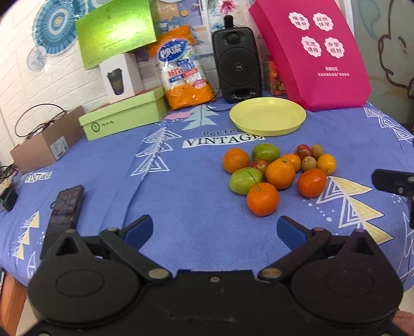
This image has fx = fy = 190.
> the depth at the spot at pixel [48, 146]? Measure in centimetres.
I'd say 45.9 centimetres.
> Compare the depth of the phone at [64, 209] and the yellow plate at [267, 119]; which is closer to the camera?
The phone is nearer.
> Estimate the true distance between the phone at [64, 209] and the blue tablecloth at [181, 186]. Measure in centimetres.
I get 23.4 centimetres.
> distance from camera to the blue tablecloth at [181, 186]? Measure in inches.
Close to 12.1 inches.
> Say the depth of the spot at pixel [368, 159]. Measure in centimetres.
Its depth is about 26.9 centimetres.
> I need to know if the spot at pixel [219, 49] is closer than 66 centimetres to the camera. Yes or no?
yes
